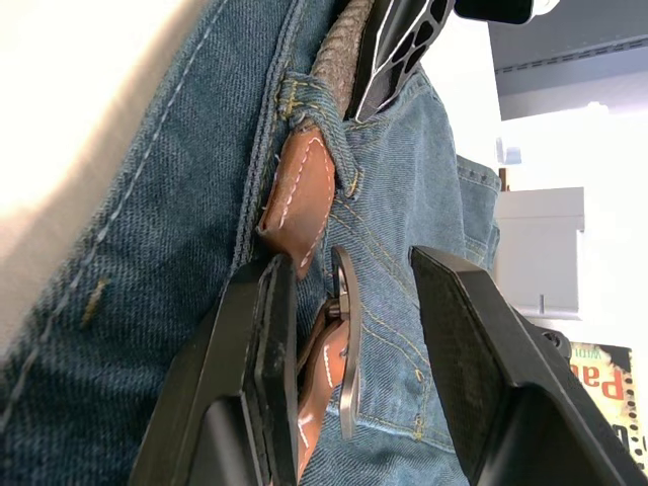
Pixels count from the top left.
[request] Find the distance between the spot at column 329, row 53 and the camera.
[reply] Around 11.8 cm
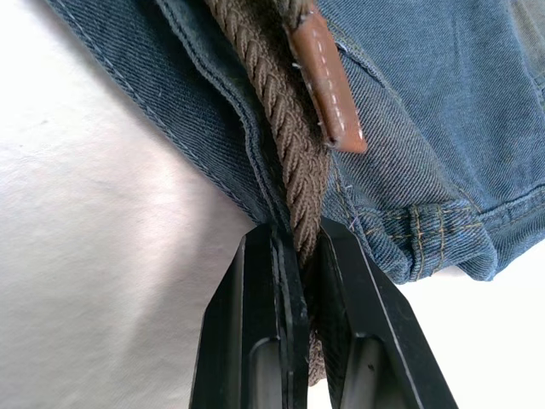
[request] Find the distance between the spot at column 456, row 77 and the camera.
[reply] Around 16.5 cm
